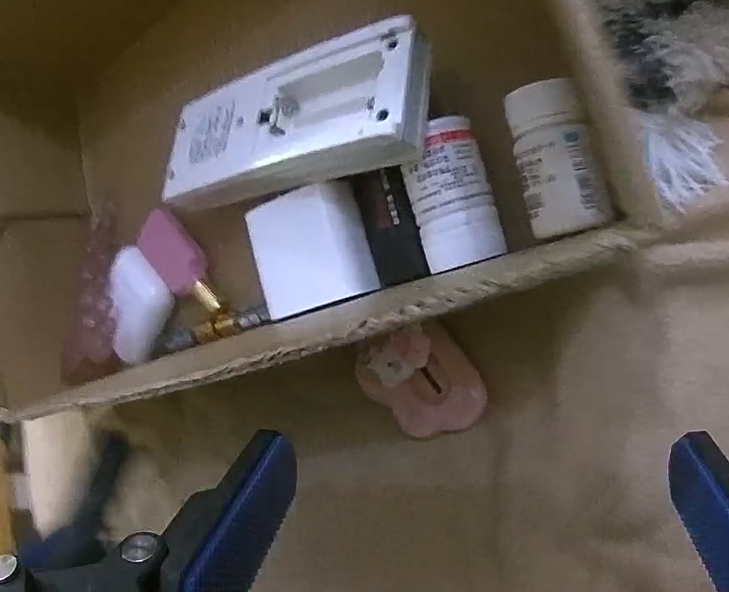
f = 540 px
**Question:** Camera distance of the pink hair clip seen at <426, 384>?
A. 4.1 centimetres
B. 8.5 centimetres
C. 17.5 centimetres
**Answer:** C

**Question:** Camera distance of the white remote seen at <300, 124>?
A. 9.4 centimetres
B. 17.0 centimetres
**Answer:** B

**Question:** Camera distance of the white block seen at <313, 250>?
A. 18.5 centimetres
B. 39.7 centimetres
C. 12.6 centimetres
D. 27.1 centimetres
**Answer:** A

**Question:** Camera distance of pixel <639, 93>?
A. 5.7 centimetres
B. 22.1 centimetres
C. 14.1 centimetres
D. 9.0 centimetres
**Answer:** C

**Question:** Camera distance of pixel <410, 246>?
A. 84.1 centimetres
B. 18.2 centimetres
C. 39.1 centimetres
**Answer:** B

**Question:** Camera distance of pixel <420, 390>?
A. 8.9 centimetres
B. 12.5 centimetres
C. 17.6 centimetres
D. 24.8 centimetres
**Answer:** C

